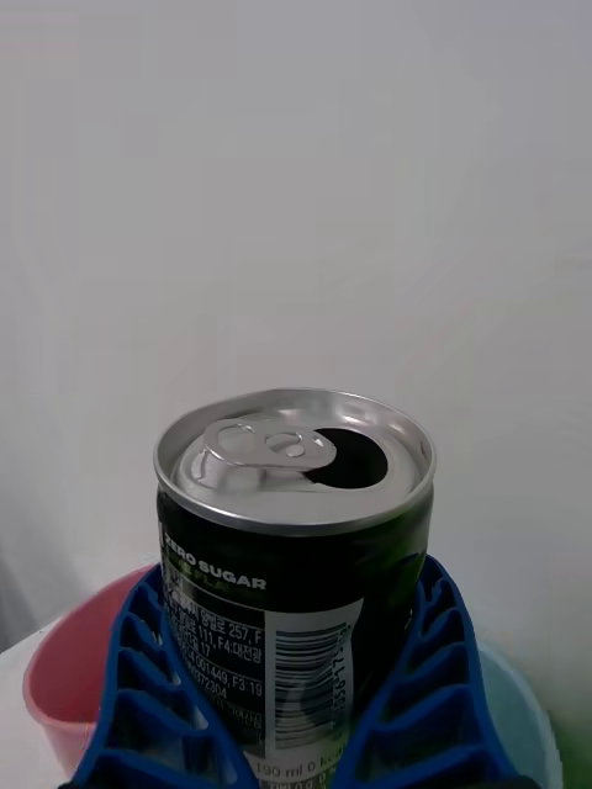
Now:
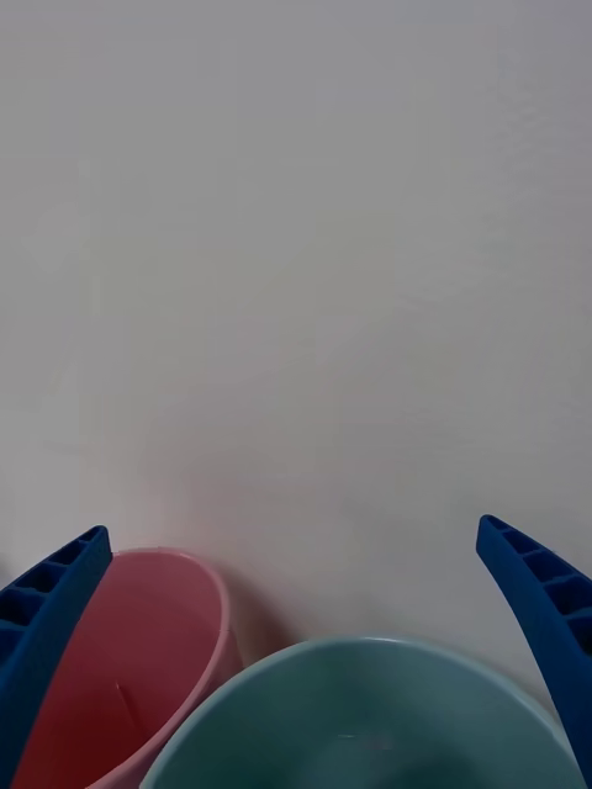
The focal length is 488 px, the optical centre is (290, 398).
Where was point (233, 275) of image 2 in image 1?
[277, 336]
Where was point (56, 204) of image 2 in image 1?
[151, 286]
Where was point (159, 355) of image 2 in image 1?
[223, 395]
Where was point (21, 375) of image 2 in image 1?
[115, 413]
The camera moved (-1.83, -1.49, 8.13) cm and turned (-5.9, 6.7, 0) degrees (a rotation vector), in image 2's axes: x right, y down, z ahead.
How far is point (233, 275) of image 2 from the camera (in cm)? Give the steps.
Match in image 1: (277, 336)
Lens distortion: small
Corrected for the turn = (277, 336) rotated by (5.9, -6.7, 0) degrees = (219, 283)
Shift in x = 219 - 233 = -14 px
Pixels from centre = 219 - 290 = -71 px
Depth = (focal length × move right - pixels from centre × move ahead) / shift = (488 × (-1.83) - (-71) × 8.13) / (-14) = (-893.04 - (-577.23)) / (-14) = -315.81 / (-14) = 22.6 cm
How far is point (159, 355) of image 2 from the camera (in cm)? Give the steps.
Match in image 1: (223, 395)
Lens distortion: small
Corrected for the turn = (223, 395) rotated by (5.9, -6.7, 0) degrees = (163, 344)
Shift in y = 344 - 355 = -11 px
Pixels from centre = 344 - 398 = -54 px
Depth = (focal length × move down - pixels from centre × move ahead) / shift = (488 × (-1.49) - (-54) × 8.13) / (-11) = (-727.12 - (-439.02)) / (-11) = -288.1 / (-11) = 26.2 cm
